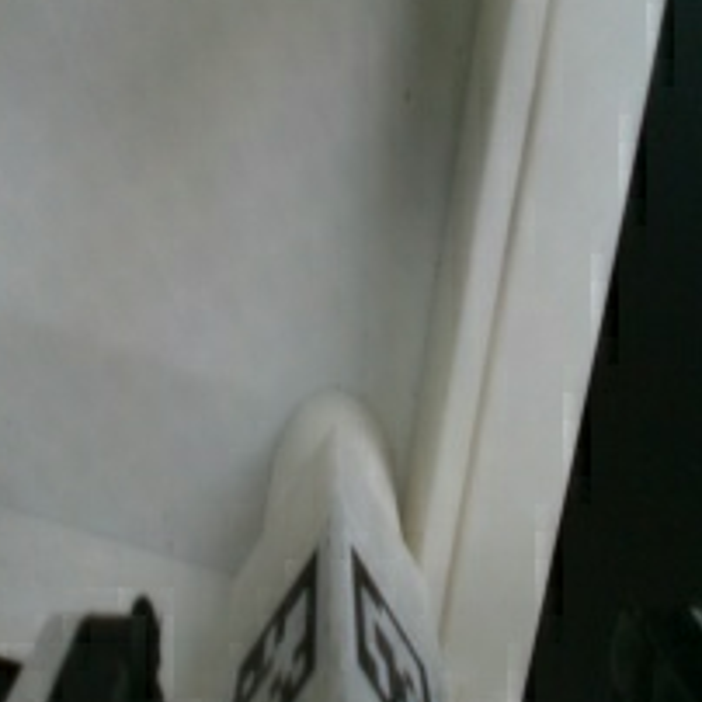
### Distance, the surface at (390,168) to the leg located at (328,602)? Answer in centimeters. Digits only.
7.2

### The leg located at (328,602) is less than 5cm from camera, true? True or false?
False.

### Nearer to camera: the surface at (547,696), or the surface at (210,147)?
surface at (210,147)

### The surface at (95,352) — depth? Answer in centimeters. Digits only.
14.1

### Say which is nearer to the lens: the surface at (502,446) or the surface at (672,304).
surface at (502,446)

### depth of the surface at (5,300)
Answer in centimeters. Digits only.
13.7

